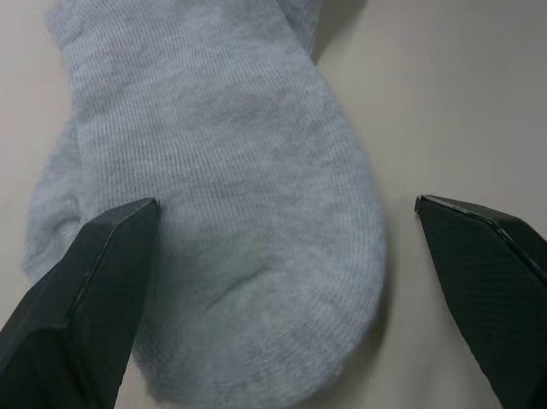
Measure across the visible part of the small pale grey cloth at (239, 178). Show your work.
True size ~ 9.4 cm
Opposite edges: (41, 178), (370, 178)
Size in pixels = 370 - 41 = 329 px
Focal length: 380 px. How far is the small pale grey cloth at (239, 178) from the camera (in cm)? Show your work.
Distance = focal length * true size / size in pixels = 380 * 9.4 / 329 = 10.9 cm
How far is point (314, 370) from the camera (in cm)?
8.1
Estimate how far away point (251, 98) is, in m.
0.104
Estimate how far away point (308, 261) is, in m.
0.093
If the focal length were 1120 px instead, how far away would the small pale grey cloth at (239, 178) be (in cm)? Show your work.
Distance = focal length * true size / size in pixels = 1120 * 9.4 / 329 = 32.0 cm
